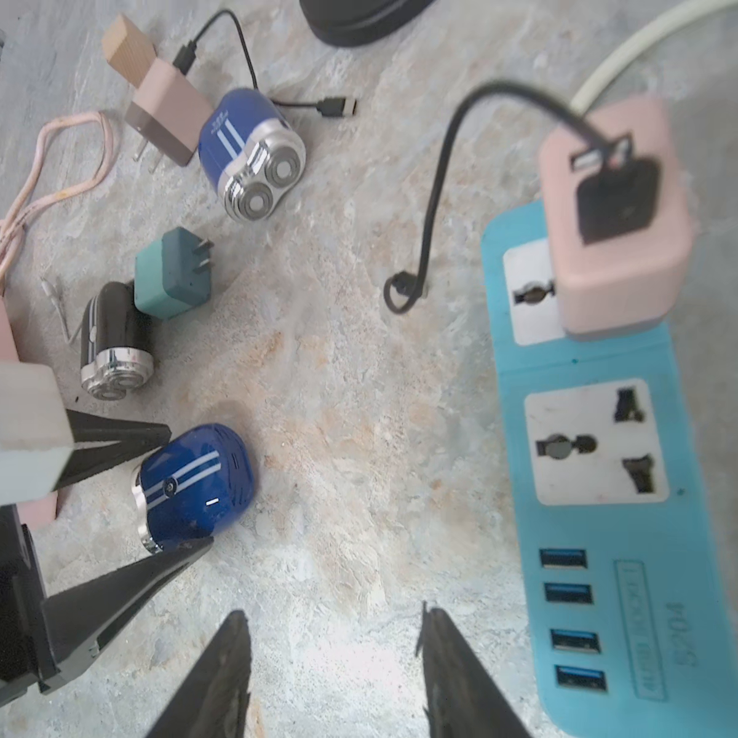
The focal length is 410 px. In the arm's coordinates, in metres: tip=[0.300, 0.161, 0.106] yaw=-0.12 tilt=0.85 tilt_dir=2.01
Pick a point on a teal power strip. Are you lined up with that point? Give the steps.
Teal power strip: at (611, 512)
Going straight down, the gripper lands at: (450, 569)
Offset right in the picture ≈ 0.059 m
Offset up in the picture ≈ 0.024 m
Picture right, in the arm's axes = (cos(yaw), sin(yaw)) = (cos(-0.12), sin(-0.12)) = (0.993, -0.120)
Picture up, in the arm's axes = (-sin(yaw), cos(yaw)) = (0.120, 0.993)
Move = offset right · picture right + offset up · picture up = 0.059 · (0.993, -0.120) + 0.024 · (0.120, 0.993) = (0.061, 0.017) m
Goal = tip + move = (0.300, 0.161) + (0.061, 0.017) = (0.361, 0.178) m
Distance to move = √(0.061² + 0.017²) = 0.063 m
Lined up (within 0.02 m)? 0.063 ≥ 0.02, so no
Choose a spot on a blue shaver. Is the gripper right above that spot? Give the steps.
Blue shaver: at (196, 485)
Going straight down, the gripper lands at: (450, 569)
Offset right in the picture ≈ -0.121 m
Offset up in the picture ≈ 0.031 m
Picture right, in the arm's axes = (cos(yaw), sin(yaw)) = (cos(-0.12), sin(-0.12)) = (0.993, -0.120)
Picture up, in the arm's axes = (-sin(yaw), cos(yaw)) = (0.120, 0.993)
Move = offset right · picture right + offset up · picture up = -0.121 · (0.993, -0.120) + 0.031 · (0.120, 0.993) = (-0.116, 0.045) m
Goal = tip + move = (0.300, 0.161) + (-0.116, 0.045) = (0.184, 0.206) m
Distance to move = √((-0.116)² + 0.045²) = 0.124 m
Lined up (within 0.02 m)? 0.124 ≥ 0.02, so no
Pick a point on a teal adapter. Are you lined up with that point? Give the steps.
Teal adapter: at (166, 279)
Going straight down, the gripper lands at: (450, 569)
Offset right in the picture ≈ -0.158 m
Offset up in the picture ≈ 0.147 m
Picture right, in the arm's axes = (cos(yaw), sin(yaw)) = (cos(-0.12), sin(-0.12)) = (0.993, -0.120)
Picture up, in the arm's axes = (-sin(yaw), cos(yaw)) = (0.120, 0.993)
Move = offset right · picture right + offset up · picture up = -0.158 · (0.993, -0.120) + 0.147 · (0.120, 0.993) = (-0.139, 0.165) m
Goal = tip + move = (0.300, 0.161) + (-0.139, 0.165) = (0.161, 0.326) m
Distance to move = √((-0.139)² + 0.165²) = 0.216 m
Lined up (within 0.02 m)? 0.216 ≥ 0.02, so no
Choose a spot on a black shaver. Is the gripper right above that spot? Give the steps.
Black shaver: at (113, 339)
Going straight down, the gripper lands at: (450, 569)
Offset right in the picture ≈ -0.202 m
Offset up in the picture ≈ 0.118 m
Picture right, in the arm's axes = (cos(yaw), sin(yaw)) = (cos(-0.12), sin(-0.12)) = (0.993, -0.120)
Picture up, in the arm's axes = (-sin(yaw), cos(yaw)) = (0.120, 0.993)
Move = offset right · picture right + offset up · picture up = -0.202 · (0.993, -0.120) + 0.118 · (0.120, 0.993) = (-0.186, 0.141) m
Goal = tip + move = (0.300, 0.161) + (-0.186, 0.141) = (0.114, 0.302) m
Distance to move = √((-0.186)² + 0.141²) = 0.233 m
Lined up (within 0.02 m)? 0.233 ≥ 0.02, so no
